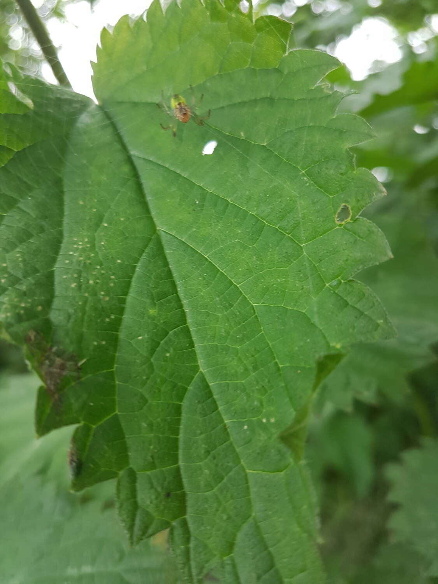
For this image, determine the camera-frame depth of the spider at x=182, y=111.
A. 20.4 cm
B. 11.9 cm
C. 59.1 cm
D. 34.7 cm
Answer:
B
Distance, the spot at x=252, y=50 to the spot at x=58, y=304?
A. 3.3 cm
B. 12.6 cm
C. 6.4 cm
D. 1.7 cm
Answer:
C
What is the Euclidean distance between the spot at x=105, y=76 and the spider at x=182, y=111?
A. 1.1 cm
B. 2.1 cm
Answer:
B
